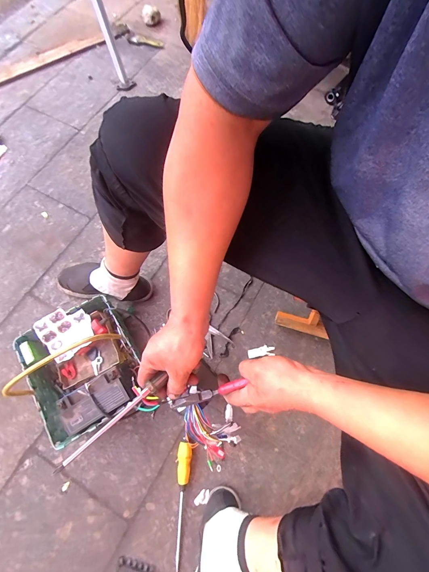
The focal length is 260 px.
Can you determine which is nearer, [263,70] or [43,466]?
[263,70]

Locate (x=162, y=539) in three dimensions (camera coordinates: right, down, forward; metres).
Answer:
(-0.117, 0.572, 0.565)

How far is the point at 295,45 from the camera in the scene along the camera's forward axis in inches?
7.80

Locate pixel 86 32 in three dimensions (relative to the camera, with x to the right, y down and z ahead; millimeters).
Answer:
(-678, -1342, 1449)

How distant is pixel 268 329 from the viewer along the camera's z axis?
0.722 metres

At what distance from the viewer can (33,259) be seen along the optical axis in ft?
2.799

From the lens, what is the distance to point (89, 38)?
1.415m

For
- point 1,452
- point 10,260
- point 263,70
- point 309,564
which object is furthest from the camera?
point 10,260

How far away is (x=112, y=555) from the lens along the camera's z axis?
0.559 m

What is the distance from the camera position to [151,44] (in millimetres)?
1337

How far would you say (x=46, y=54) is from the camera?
123.5 cm

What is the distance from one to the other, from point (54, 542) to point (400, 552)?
0.711m

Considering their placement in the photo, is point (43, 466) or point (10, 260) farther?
point (10, 260)

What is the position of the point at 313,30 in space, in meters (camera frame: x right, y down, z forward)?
(0.072, -0.183, 0.192)

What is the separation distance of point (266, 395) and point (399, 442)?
0.139m

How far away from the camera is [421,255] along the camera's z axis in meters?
0.242

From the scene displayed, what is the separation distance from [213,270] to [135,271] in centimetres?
37.3

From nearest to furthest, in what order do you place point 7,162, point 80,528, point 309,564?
point 309,564, point 80,528, point 7,162

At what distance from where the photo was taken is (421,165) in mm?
205

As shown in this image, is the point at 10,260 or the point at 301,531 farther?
the point at 10,260

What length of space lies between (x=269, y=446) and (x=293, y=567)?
0.968ft

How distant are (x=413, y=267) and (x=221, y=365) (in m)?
0.525

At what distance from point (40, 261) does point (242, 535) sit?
2.941 feet
